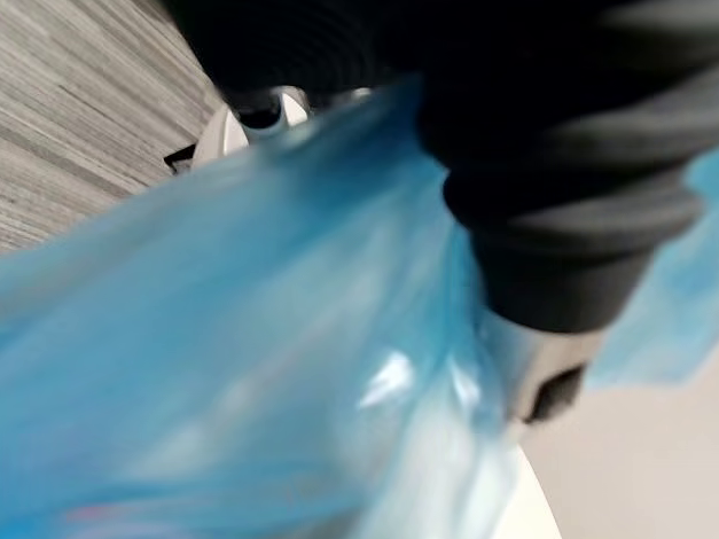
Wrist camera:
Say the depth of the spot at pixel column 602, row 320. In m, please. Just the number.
0.060
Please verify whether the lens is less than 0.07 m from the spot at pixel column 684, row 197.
yes
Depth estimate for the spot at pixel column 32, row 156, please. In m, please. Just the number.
0.666
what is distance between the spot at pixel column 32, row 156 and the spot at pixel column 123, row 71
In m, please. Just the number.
0.417
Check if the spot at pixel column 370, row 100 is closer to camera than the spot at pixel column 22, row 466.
yes
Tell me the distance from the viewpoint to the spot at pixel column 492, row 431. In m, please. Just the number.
0.094
